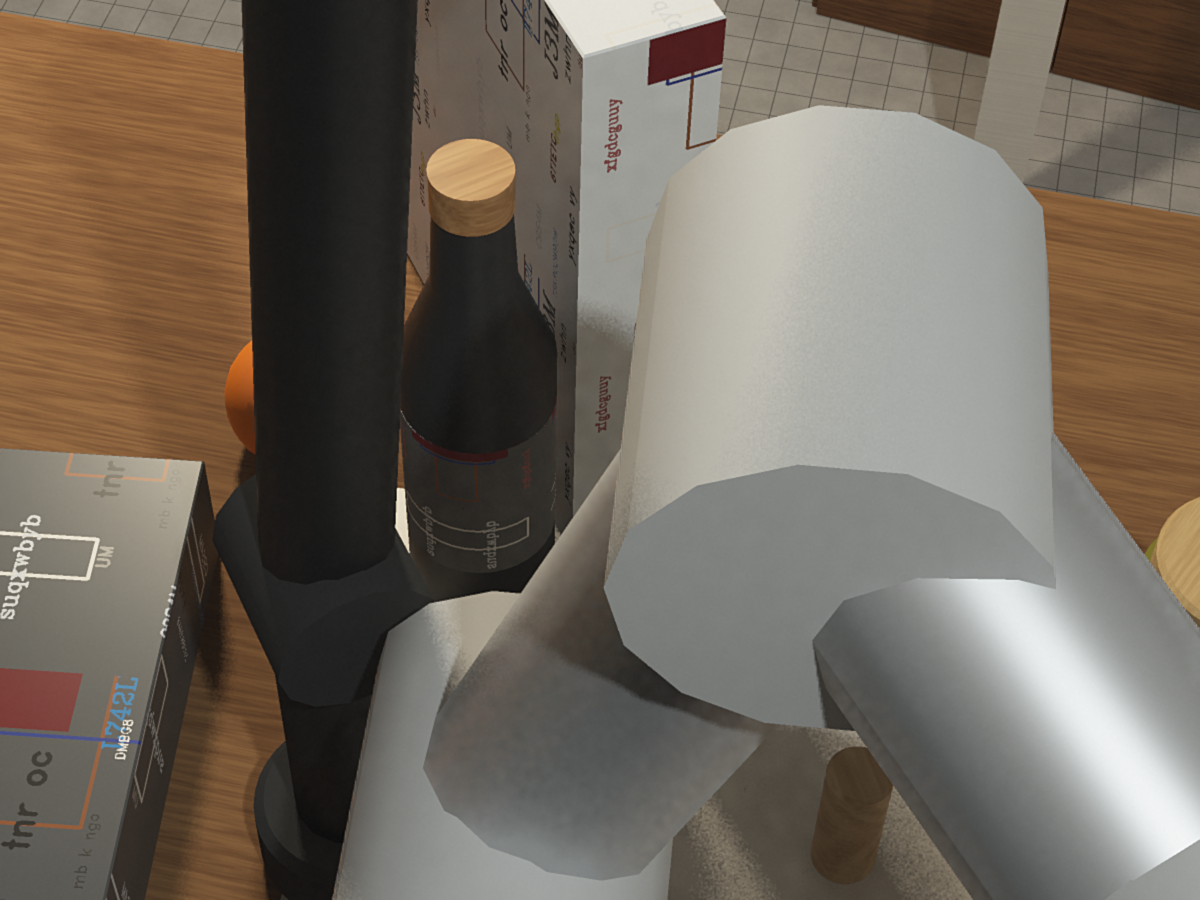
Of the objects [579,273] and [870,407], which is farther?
[579,273]

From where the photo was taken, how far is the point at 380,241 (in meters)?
0.597

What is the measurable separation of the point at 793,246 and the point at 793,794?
433mm

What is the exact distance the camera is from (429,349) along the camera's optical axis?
31.97 inches

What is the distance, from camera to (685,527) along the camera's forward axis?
467 millimetres

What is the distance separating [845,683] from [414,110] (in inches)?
20.77

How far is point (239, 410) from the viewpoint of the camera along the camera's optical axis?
37.26 inches

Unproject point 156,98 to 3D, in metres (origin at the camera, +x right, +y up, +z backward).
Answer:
(-0.220, 0.175, -1.124)

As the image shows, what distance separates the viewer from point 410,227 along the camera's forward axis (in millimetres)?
1036

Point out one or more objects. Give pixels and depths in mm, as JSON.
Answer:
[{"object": "bottle", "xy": [477, 390], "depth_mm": 814}]

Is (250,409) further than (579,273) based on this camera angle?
Yes

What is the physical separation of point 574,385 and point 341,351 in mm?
254

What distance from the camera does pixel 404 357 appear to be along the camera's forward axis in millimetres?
826

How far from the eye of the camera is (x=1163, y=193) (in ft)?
7.999

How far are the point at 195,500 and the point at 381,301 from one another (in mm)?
301

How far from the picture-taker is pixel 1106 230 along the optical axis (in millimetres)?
1081

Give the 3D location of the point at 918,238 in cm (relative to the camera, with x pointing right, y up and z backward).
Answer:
(6.9, 4.6, -48.9)

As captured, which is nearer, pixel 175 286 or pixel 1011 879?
pixel 1011 879
